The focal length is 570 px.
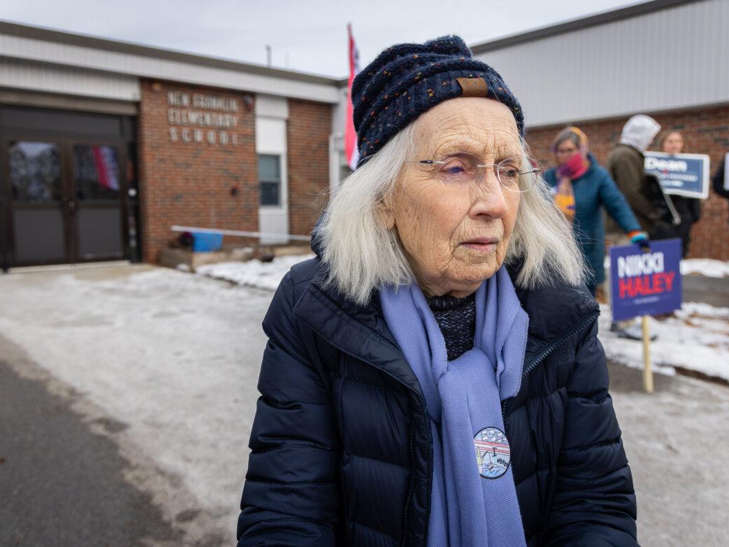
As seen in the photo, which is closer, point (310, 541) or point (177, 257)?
point (310, 541)

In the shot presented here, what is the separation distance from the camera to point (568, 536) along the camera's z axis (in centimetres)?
136

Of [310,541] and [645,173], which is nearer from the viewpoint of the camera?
[310,541]

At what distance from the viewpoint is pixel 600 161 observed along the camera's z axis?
10.2 meters

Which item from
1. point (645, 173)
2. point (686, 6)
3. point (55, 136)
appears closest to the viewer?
point (645, 173)

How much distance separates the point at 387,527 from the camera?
1.31 m

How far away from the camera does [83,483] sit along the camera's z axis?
296cm

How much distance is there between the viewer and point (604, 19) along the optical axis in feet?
31.3

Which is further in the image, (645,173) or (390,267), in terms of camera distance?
(645,173)

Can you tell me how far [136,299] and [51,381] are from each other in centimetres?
354

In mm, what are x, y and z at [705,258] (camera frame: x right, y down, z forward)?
(5436, -233, 9061)

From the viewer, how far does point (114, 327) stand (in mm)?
6358

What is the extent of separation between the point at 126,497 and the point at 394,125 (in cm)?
239

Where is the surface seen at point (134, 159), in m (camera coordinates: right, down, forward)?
(-4.72, -2.34, 11.86)

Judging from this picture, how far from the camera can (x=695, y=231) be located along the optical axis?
29.9 feet

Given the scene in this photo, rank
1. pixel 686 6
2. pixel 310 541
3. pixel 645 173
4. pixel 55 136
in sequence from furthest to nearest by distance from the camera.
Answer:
pixel 55 136 > pixel 686 6 > pixel 645 173 > pixel 310 541

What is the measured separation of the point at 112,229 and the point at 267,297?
542cm

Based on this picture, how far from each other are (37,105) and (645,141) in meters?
10.3

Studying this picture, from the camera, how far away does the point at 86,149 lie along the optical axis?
1134cm

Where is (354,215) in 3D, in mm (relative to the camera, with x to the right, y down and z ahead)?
(-24, -146, 1454)

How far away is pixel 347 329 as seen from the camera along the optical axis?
133 centimetres

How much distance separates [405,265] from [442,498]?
0.56 metres

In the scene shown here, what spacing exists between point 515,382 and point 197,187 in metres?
12.0
